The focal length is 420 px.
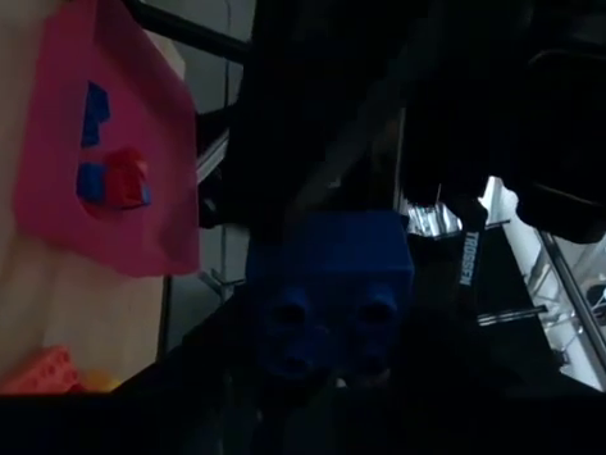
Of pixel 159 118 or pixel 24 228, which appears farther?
pixel 159 118

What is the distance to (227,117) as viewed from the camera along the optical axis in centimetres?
59.3

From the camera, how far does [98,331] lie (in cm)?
36.8

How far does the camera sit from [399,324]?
90 millimetres

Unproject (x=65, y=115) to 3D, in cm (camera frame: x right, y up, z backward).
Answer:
(-18.7, 8.8, -31.9)

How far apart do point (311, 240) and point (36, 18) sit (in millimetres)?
435

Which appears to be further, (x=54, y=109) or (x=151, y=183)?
(x=151, y=183)

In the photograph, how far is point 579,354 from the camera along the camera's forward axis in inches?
111.65

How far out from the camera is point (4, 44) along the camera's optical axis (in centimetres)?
33.5

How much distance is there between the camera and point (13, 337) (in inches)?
11.21

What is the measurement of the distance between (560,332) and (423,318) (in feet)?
11.436

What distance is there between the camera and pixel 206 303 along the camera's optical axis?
249.3 centimetres

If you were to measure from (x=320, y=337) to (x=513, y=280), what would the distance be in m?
2.970

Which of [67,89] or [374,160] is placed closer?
[374,160]

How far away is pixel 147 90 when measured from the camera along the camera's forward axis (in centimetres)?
51.2

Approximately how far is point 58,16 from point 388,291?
0.440 m

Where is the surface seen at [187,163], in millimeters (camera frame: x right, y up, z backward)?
(-144, 80, -512)

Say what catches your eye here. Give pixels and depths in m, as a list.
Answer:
- plastic brick (331,299): 0.083 m
